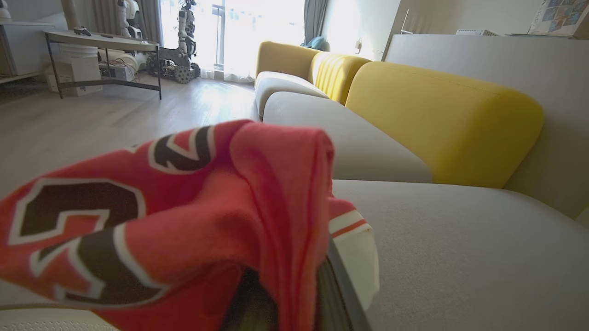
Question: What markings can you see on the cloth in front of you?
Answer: It has large black numbers or characters outlined in white.

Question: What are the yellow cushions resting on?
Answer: The yellow cushions are on the grey seat of a sofa.

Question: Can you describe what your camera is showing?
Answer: A red garment with black and white markings is held up close beside a grey sofa with yellow back cushions, in a room with a bright window and a desk in the background.

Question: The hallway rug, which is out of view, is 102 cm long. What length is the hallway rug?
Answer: The hallway rug is 102 cm long.

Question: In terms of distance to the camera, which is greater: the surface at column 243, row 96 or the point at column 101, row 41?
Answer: the surface at column 243, row 96

